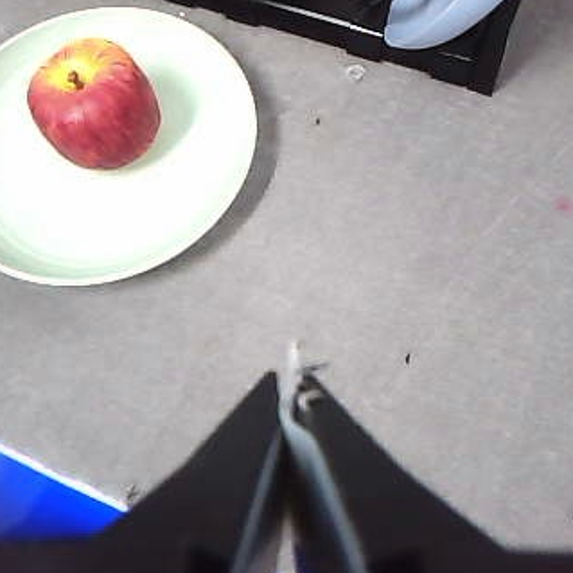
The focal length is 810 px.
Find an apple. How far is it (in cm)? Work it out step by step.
Location: (94, 108)
Endpoints: (56, 54), (135, 159)
Apparent size = √((135 − 56)² + (159 − 54)²) = 131 px
Actual size ≈ 7.4 cm
Distance = focal length × actual size ÷ apparent size = 810 × 7.4 ÷ 131 = 45.8 cm
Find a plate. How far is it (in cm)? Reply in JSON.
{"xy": [44, 220], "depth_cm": 49.2}
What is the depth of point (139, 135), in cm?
47.8
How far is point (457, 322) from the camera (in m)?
0.452
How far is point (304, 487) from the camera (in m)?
0.105
